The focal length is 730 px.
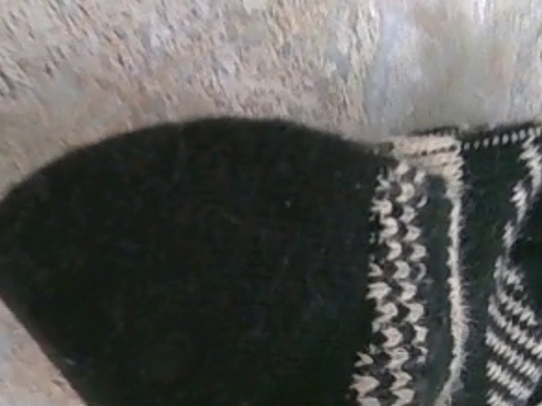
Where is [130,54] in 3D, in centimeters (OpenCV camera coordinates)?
(-1.9, -2.0, 9.7)

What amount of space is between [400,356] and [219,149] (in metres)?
0.036

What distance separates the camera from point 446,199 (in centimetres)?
11.2

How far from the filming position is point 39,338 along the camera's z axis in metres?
0.096

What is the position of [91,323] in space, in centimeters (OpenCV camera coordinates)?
(-2.3, 1.6, 9.2)

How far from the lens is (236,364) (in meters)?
0.090

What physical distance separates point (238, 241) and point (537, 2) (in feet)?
0.291

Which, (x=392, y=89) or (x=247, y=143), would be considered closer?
(x=247, y=143)

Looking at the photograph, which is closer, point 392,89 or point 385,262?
point 385,262

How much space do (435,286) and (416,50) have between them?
4.9 centimetres

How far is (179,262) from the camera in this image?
9.3 centimetres

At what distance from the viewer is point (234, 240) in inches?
3.73

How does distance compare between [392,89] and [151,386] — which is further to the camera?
[392,89]

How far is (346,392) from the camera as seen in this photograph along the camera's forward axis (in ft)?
0.294

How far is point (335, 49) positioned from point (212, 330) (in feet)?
0.174

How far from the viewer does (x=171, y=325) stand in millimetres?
91

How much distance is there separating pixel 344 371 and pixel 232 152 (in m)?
0.033

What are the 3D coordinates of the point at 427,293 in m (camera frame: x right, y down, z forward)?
(0.020, 0.012, 0.100)

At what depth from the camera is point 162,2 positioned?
3.85 inches

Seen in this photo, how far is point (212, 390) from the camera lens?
8.9 cm
